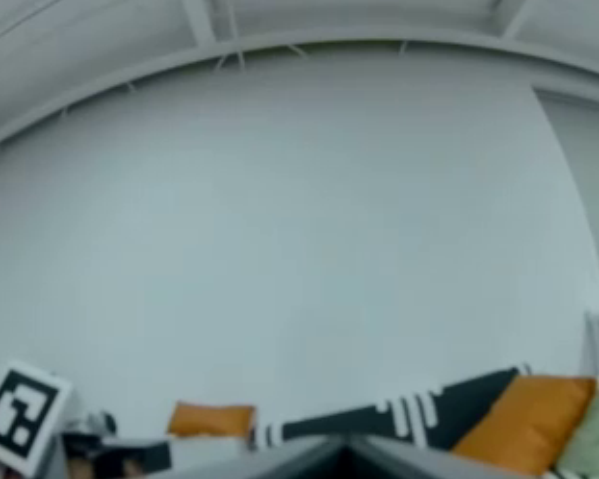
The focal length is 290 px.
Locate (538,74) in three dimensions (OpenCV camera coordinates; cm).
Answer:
(176.0, -138.9, 171.8)

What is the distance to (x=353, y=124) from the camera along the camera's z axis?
1572 mm

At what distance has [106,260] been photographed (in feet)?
4.631

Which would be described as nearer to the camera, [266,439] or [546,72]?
[266,439]

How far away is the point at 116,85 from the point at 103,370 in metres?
1.700

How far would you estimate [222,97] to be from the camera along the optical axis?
1696 mm

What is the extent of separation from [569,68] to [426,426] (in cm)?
303.9

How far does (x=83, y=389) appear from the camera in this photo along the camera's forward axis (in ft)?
3.939

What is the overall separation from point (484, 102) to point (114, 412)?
2727 millimetres

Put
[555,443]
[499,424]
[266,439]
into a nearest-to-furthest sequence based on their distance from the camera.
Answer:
[555,443], [499,424], [266,439]

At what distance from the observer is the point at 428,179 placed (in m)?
1.438

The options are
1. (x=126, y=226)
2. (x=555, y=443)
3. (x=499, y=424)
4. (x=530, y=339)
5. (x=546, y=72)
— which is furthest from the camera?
(x=546, y=72)

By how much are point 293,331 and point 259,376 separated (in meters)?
0.250

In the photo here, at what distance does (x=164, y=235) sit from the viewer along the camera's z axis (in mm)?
1428

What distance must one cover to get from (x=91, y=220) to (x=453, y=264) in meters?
1.924

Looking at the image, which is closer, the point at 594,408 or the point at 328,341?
the point at 594,408

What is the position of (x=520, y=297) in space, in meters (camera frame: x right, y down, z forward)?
(1.125, 0.259, 1.204)

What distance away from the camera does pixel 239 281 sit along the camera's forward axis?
1.325m

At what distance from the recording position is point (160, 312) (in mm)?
1303

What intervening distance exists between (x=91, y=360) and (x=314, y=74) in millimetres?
1993

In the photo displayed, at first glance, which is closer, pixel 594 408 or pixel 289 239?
pixel 594 408

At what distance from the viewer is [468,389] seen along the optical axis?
103.3cm

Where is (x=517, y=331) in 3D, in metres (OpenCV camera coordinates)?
(1.079, 0.429, 1.148)
